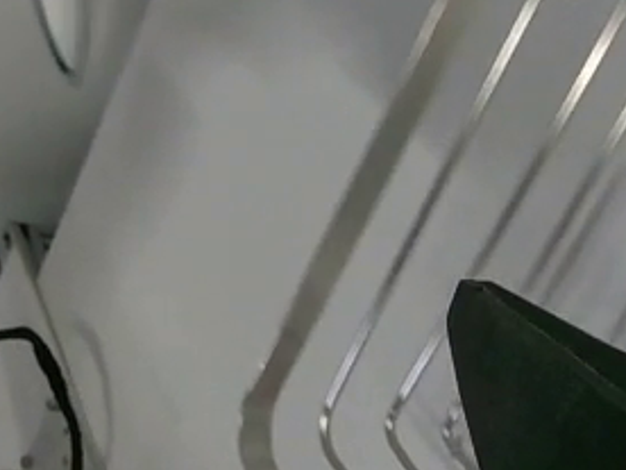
From the viewpoint of this photo, the surface at (28, 135) is 0.85 metres away.
For the surface at (368, 255) versus the surface at (225, 71), closer to the camera is the surface at (368, 255).
By my estimate, the surface at (44, 237) is 0.88 metres from the camera.
By my estimate, the surface at (209, 235) is 0.57 metres from the camera.
Given the surface at (232, 459) and the surface at (459, 364), the farther one from the lens is the surface at (232, 459).
The distance separating the surface at (368, 255) and the surface at (225, 71) is roughly 0.20 metres.
